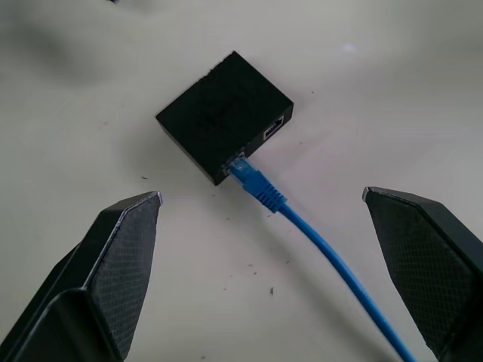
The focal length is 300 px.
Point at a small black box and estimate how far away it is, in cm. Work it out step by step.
Pixel: (232, 109)
Endpoints: (185, 152), (266, 79)
Span in the image = √((266 - 185)² + (152 - 79)²) = 109 px
Actual span ≈ 5.7 cm
Depth = focal length · actual span / span in the image = 300 · 5.7 / 109 = 15.7 cm
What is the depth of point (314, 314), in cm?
13.8
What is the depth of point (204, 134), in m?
0.152
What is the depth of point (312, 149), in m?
0.161
